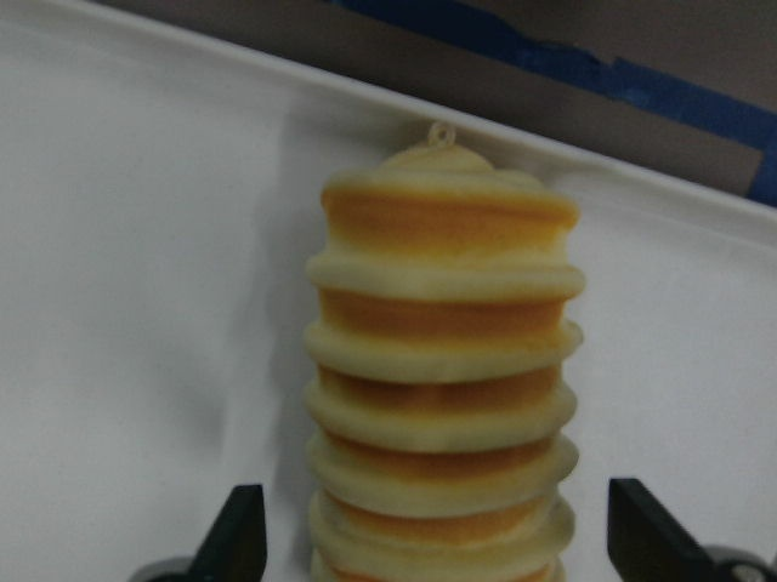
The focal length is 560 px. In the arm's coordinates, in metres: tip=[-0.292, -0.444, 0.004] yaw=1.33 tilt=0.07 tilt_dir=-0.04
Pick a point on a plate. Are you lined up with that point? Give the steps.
Plate: pixel (168, 154)
Spot straight below the gripper: (432, 493)
Offset right in the picture: about -0.068 m
Offset up in the picture: about 0.095 m
Picture right, in the arm's axes = (cos(yaw), sin(yaw)) = (cos(1.33), sin(1.33)) = (0.238, 0.971)
Picture up, in the arm's axes = (-sin(yaw), cos(yaw)) = (-0.971, 0.238)
Move = offset right * picture right + offset up * picture up = -0.068 * (0.238, 0.971) + 0.095 * (-0.971, 0.238) = (-0.108, -0.043) m
Target = tip + move = (-0.292, -0.444) + (-0.108, -0.043) = (-0.400, -0.487) m
Length of the move = sqrt((-0.108)^2 + (-0.043)^2) = 0.116 m
Lined up (within 0.02 m)? 0.116 >= 0.02, so no
